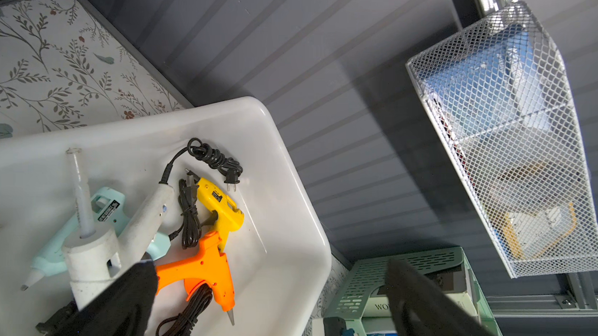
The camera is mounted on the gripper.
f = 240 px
(1) Which way is the yellow glue gun near (218, 203) from the fingertips, left or right, and how far?
Solution: Probably 0.082 m to the left.
(2) Which way is the pale blue glue gun near (107, 200) from the fingertips, left or right, and how far?
Solution: Probably 0.194 m to the left.
(3) Which way is the orange glue gun near (201, 269) from the fingertips, left or right, and how far?
Solution: Probably 0.091 m to the left.
